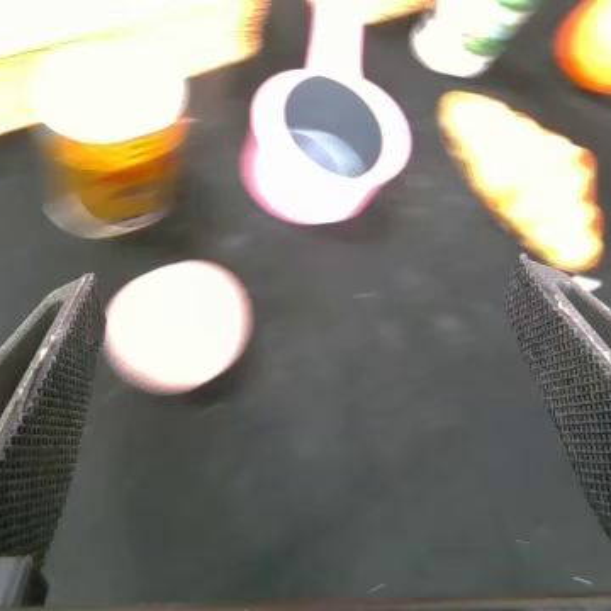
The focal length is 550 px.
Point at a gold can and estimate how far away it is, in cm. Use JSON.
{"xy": [111, 95], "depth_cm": 26.2}
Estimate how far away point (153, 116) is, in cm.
26.3
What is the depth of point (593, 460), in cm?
9.3
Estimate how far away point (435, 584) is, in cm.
30.5
